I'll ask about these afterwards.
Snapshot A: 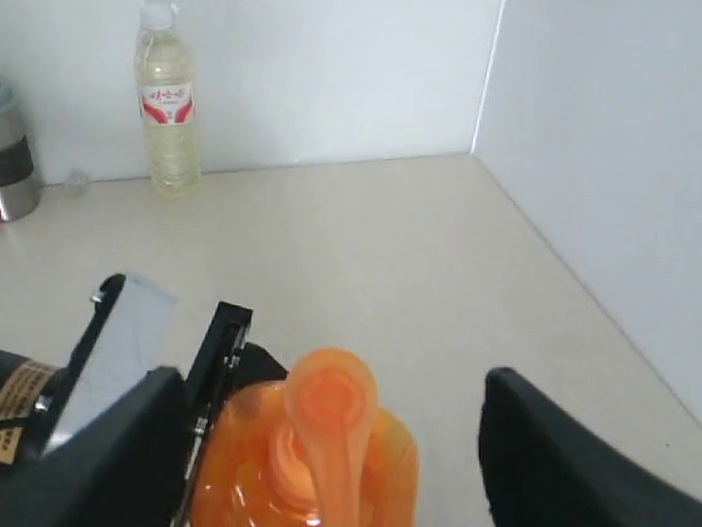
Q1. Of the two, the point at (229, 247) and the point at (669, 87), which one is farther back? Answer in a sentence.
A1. My answer is the point at (229, 247).

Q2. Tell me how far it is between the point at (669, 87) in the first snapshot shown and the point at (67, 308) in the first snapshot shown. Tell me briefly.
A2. About 604 millimetres.

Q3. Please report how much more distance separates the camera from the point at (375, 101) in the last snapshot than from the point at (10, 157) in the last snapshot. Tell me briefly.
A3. About 140 millimetres.

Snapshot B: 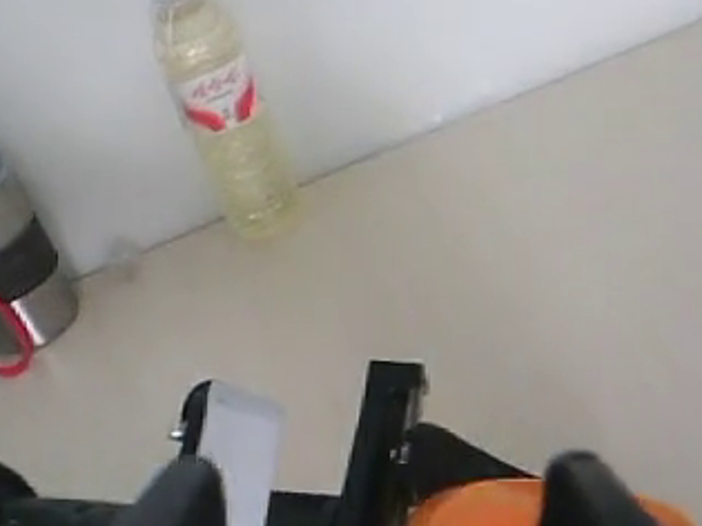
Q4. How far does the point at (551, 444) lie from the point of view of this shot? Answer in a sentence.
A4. I'd estimate 637 millimetres.

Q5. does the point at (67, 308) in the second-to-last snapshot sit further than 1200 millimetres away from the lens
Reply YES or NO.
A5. NO

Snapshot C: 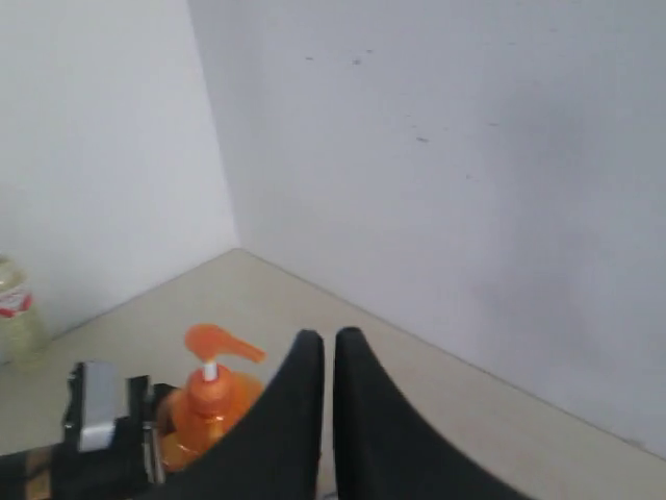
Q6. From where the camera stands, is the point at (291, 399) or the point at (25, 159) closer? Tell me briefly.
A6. the point at (291, 399)

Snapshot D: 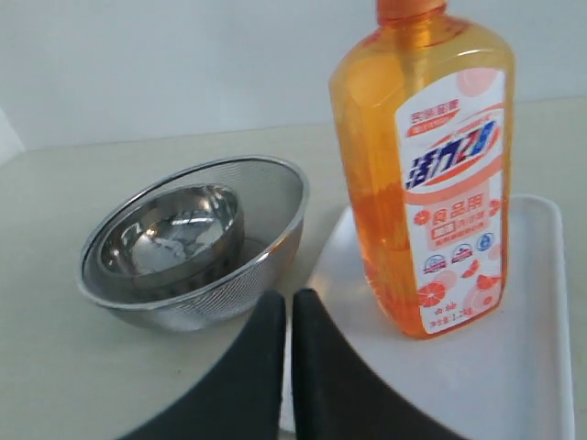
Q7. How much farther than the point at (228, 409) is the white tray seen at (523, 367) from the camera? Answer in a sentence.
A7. It's 228 millimetres deeper.

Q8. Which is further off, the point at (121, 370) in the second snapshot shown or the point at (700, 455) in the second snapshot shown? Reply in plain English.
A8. The point at (121, 370) in the second snapshot shown, by depth.

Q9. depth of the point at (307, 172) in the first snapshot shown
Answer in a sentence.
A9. It's roughly 896 millimetres from the lens.

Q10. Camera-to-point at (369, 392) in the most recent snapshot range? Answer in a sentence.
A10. The camera is 72 millimetres from the point at (369, 392) in the most recent snapshot.

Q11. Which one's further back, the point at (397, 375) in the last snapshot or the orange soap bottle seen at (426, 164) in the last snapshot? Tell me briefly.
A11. Probably the point at (397, 375) in the last snapshot.

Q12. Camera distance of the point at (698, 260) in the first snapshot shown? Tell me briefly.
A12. Somewhere near 540 millimetres.

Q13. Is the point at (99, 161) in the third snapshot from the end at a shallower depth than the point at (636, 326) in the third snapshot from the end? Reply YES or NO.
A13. NO

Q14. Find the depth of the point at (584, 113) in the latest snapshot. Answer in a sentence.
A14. The camera is 533 millimetres from the point at (584, 113) in the latest snapshot.

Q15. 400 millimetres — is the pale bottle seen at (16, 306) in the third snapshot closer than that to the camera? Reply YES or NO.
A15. NO

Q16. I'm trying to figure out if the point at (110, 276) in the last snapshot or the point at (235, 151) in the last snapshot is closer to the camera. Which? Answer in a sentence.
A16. It looks like the point at (110, 276) in the last snapshot is nearer.

